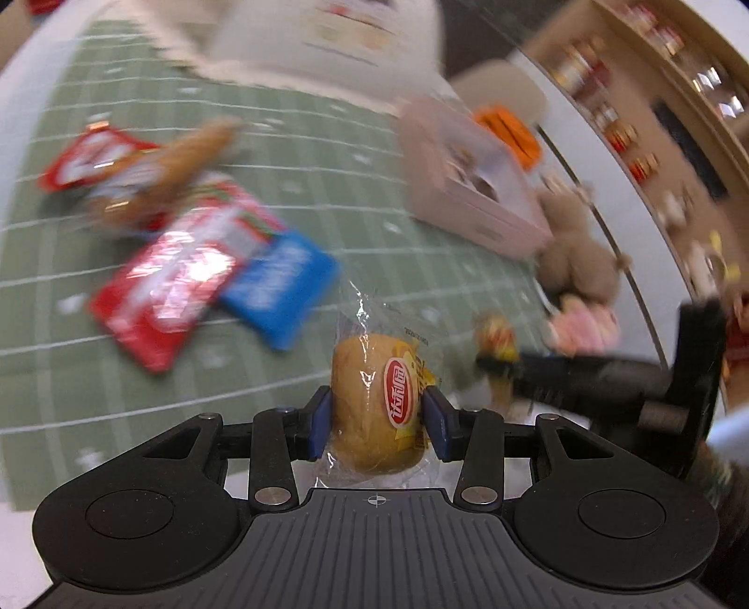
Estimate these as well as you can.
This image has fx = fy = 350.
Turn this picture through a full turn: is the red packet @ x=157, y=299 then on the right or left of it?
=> Left.
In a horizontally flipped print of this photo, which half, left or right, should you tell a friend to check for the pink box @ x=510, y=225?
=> Left.
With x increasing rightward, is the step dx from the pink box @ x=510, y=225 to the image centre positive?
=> No.
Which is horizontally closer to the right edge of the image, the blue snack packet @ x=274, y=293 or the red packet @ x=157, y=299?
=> The blue snack packet.
